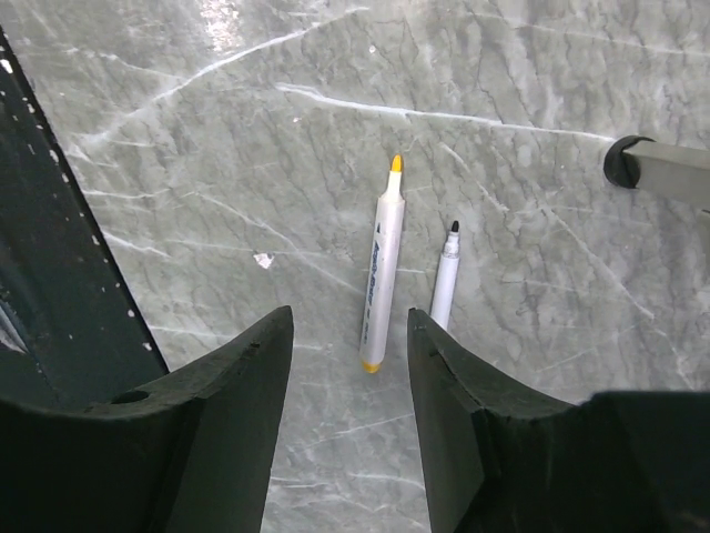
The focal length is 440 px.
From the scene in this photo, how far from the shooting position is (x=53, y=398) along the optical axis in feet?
0.794

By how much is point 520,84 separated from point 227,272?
163mm

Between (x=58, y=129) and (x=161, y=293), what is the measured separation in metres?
0.088

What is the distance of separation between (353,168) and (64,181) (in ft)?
0.441

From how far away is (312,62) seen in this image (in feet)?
0.606

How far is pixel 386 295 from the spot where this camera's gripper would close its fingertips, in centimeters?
7.5

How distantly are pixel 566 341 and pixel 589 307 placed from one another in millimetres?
23

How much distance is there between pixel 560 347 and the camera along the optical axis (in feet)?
0.786

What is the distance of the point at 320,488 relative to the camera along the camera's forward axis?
0.276 metres

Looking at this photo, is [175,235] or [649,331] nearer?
[175,235]

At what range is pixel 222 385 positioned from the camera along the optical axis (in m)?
0.083

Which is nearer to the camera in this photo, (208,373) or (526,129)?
(208,373)

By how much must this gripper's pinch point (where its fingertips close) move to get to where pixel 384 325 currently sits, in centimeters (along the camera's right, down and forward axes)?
(1.6, 1.4, 7.9)

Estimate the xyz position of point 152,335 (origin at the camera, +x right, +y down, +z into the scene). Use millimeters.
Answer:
(-113, 38, 233)

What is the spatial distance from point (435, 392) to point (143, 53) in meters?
0.182

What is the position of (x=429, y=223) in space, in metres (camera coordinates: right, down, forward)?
(0.032, -0.020, 0.212)

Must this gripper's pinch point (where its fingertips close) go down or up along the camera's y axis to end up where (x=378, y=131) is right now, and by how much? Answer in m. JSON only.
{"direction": "up", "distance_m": 0.078}

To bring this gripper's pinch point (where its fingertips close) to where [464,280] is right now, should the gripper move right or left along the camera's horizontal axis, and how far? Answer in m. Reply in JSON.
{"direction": "right", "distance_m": 0.057}

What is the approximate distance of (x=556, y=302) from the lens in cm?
22.9

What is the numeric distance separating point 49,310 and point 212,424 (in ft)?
0.663

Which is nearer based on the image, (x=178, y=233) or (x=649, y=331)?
(x=178, y=233)

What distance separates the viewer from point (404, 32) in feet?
0.594

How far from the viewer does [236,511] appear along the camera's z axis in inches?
3.49

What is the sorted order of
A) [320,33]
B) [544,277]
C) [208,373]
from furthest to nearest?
[544,277] > [320,33] > [208,373]

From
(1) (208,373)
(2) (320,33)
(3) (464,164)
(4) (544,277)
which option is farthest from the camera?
(4) (544,277)

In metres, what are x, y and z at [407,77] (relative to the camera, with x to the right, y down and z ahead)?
(0.019, -0.081, 0.187)

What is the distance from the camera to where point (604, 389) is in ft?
0.823
